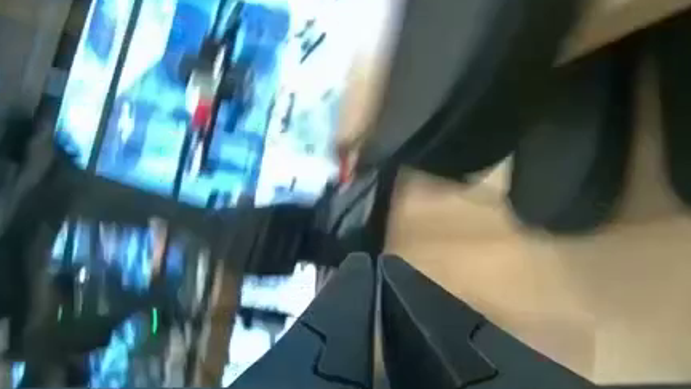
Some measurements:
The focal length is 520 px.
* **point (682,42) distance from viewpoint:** 24.9 centimetres.
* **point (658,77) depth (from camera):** 26.7 centimetres.
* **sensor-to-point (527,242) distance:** 35.4 centimetres.
